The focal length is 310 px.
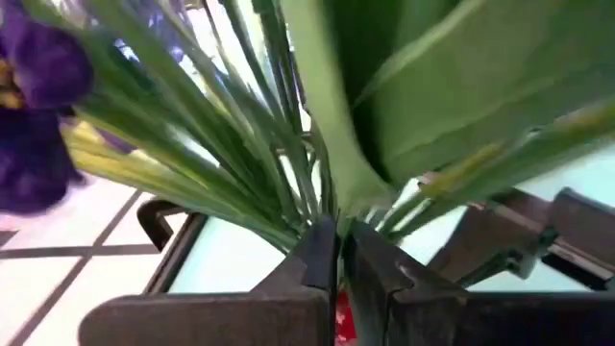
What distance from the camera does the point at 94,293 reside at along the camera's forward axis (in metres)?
1.476

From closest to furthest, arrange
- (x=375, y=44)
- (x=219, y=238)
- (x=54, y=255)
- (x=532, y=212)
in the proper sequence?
(x=375, y=44) < (x=532, y=212) < (x=219, y=238) < (x=54, y=255)

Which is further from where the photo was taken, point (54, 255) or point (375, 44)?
point (54, 255)

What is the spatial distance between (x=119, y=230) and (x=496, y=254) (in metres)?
2.106

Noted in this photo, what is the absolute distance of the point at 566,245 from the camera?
0.121 m

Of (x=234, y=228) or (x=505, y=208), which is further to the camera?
(x=234, y=228)

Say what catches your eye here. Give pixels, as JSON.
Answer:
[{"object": "green stems", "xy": [309, 181]}]

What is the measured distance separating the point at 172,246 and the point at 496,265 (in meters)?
0.343

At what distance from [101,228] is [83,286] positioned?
0.453 m

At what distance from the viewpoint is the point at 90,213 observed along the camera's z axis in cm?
203.4

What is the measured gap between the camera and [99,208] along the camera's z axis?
2.066 m

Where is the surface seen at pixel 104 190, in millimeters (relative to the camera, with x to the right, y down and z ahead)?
(-1499, 108, 2239)

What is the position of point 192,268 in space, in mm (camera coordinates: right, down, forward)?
(-136, 107, 357)

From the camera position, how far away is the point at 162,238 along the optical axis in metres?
0.437

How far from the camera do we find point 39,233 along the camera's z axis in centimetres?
197.6

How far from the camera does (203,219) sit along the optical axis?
410 millimetres

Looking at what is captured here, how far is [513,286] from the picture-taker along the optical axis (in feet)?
0.875

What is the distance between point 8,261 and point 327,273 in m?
2.523
